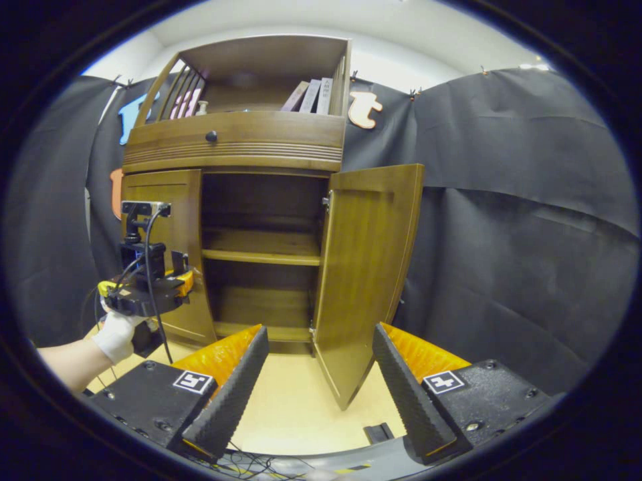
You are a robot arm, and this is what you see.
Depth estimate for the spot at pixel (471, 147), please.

625 mm

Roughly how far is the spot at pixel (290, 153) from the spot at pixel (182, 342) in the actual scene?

745 mm

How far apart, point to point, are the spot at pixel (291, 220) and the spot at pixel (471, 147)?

828 mm

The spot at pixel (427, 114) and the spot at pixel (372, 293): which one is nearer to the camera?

The spot at pixel (372, 293)

